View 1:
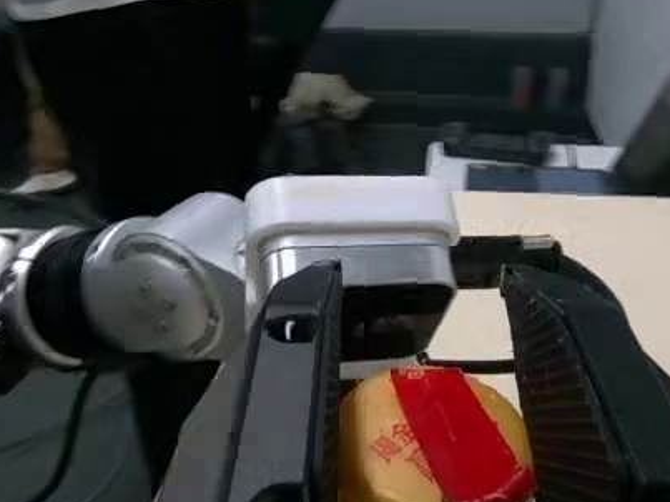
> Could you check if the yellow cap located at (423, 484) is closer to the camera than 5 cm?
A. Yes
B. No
B.
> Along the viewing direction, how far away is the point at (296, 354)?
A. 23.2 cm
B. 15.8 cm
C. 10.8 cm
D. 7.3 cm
D.
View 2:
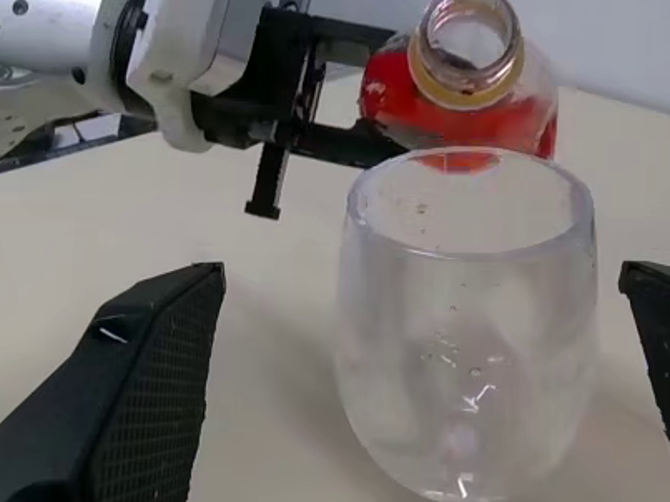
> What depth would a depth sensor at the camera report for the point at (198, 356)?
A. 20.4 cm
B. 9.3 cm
B.
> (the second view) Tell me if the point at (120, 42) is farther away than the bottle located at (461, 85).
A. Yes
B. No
A.
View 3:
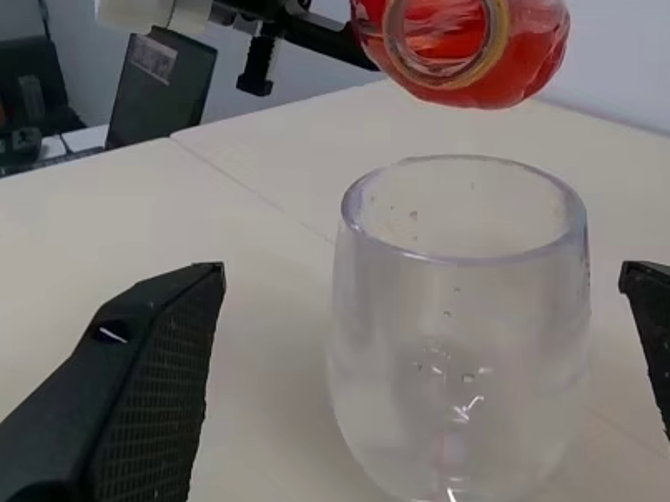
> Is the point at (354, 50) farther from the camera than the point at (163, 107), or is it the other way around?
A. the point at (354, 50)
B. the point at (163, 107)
B.
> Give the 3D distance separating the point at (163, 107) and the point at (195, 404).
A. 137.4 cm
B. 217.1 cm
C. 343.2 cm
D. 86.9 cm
D.
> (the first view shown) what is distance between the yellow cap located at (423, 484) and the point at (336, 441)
2.4 cm
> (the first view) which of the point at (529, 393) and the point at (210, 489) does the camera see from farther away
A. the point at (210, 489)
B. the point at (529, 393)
B.
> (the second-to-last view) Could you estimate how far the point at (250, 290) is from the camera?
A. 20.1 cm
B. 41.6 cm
B.
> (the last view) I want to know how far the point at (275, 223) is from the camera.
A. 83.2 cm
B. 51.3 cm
B.
